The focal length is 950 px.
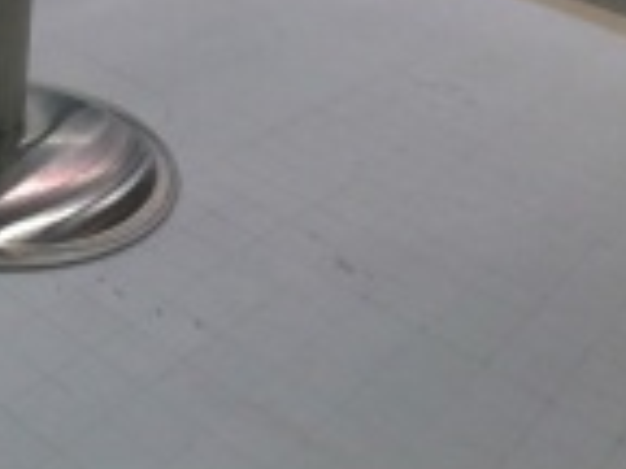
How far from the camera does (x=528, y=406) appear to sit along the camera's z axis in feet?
1.082

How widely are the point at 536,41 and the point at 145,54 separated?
26.5 cm

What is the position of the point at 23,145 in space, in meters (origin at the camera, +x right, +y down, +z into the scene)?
(-0.118, -0.037, 0.377)

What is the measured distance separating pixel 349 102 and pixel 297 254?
150 mm

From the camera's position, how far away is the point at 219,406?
0.953 ft

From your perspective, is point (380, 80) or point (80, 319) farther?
point (380, 80)

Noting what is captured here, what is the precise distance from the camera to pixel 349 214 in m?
0.407

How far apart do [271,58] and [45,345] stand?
273mm

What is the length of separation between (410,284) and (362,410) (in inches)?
3.13

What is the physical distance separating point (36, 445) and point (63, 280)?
80mm

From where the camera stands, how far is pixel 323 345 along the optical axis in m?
0.329

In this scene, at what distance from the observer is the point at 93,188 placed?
36.7 cm

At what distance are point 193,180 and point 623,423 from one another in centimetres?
18.6

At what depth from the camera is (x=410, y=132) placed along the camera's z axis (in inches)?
19.17

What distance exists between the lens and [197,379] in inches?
11.73

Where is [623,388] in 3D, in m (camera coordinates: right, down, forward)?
(0.105, 0.055, 0.351)

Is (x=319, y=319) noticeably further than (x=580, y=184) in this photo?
No

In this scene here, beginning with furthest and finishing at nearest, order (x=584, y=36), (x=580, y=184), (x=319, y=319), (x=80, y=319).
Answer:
(x=584, y=36) > (x=580, y=184) > (x=319, y=319) > (x=80, y=319)

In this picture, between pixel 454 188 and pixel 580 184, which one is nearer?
pixel 454 188

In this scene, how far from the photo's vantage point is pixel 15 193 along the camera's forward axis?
1.151ft

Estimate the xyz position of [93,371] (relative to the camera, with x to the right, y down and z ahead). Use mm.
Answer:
(-69, 43, 288)

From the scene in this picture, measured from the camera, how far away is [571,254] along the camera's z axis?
0.422 metres

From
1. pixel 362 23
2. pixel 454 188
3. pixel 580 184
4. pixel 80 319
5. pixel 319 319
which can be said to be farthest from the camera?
pixel 362 23
